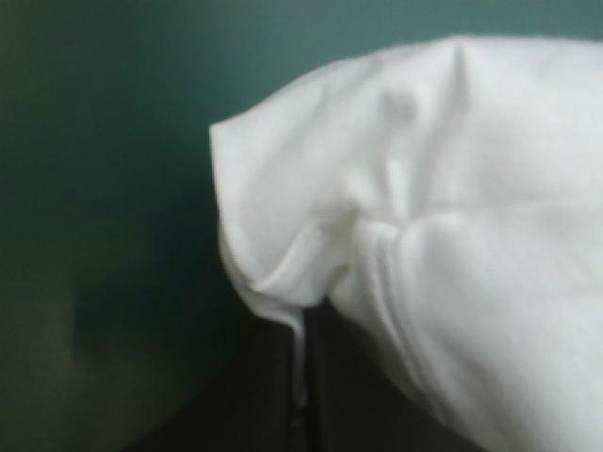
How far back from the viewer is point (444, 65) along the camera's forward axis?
0.112 m

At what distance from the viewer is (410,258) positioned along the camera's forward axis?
0.328ft

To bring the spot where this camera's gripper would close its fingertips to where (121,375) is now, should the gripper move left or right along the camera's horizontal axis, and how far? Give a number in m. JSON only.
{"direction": "left", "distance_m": 0.050}

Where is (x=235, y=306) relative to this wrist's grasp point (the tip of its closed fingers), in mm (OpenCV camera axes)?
(-19, -3, 10)

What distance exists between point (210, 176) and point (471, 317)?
75 millimetres

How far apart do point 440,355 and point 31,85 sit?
121 millimetres

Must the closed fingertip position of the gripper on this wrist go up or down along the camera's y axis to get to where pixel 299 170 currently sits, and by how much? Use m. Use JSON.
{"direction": "up", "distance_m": 0.039}

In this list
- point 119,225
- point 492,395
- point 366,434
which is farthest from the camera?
point 119,225

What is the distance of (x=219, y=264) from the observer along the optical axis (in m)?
0.130

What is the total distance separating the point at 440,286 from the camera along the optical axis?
0.097 meters

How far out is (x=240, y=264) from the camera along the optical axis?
10.8cm

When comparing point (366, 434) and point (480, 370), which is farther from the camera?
point (480, 370)

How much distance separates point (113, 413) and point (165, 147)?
0.244ft

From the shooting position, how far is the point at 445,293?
0.318ft

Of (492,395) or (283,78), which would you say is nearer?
(492,395)

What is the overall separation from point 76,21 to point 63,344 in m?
0.087

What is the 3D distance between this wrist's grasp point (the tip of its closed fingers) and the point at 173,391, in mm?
43

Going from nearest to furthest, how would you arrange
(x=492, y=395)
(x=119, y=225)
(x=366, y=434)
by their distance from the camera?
(x=366, y=434), (x=492, y=395), (x=119, y=225)

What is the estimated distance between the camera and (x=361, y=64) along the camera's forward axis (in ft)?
0.387

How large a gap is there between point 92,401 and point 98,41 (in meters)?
0.098

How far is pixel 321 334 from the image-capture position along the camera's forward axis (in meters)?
0.093

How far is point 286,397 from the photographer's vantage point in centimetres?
8.0

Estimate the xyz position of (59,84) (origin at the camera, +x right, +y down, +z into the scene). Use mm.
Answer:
(-63, -32, 126)

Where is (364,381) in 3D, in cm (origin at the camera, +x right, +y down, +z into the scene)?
(1.1, 3.0, 7.7)

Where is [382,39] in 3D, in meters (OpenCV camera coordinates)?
(0.024, -0.046, 0.131)

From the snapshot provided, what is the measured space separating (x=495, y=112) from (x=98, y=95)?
0.101 meters

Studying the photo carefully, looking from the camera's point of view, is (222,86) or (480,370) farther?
(222,86)
